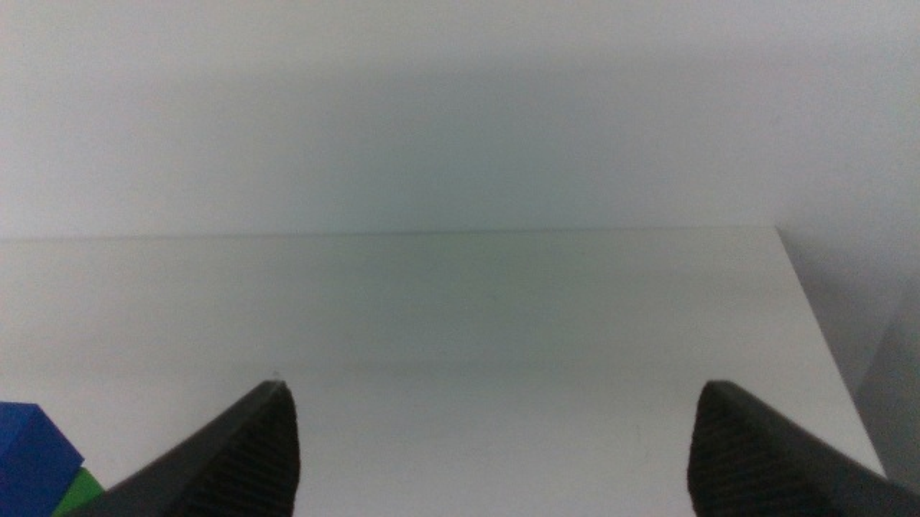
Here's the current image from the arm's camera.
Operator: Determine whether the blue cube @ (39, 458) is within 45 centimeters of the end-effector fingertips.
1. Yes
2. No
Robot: 1
